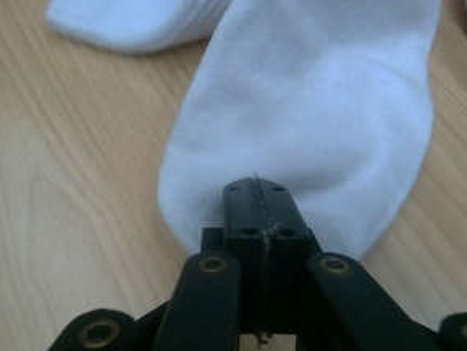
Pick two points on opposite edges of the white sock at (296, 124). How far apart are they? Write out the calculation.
Actual size ≈ 8.1 cm
Edges: (177, 120), (429, 130)
Size in the image = √((429 - 177)² + (130 - 120)²) = 252 px
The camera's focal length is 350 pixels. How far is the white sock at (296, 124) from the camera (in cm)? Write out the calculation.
Distance from the camera = focal length · actual size / size in the image = 350 · 8.1 / 252 = 11.2 cm
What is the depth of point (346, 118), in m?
0.11
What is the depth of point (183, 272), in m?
0.07
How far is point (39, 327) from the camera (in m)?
0.10
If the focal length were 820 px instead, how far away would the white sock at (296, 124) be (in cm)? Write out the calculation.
Distance from the camera = focal length · actual size / size in the image = 820 · 8.1 / 252 = 26.4 cm
